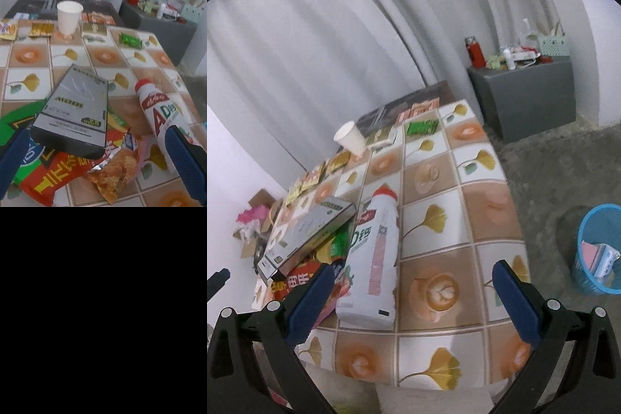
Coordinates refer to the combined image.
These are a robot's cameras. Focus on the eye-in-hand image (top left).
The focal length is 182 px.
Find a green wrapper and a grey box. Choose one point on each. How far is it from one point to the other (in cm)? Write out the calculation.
Green wrapper: at (8, 125), depth ≈ 24.3 cm
Grey box: at (75, 110), depth ≈ 21.7 cm
Gap across the image ≈ 11.3 cm
Depth gap = 24.3 - 21.7 = 2.6 cm
Distance = √(gap across the image² + depth gap²) = √(11.3² + 2.6²) = 11.6 cm
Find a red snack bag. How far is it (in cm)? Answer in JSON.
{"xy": [55, 172], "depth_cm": 17.5}
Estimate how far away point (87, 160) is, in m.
0.194
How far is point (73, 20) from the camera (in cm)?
48.2
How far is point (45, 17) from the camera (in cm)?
71.2
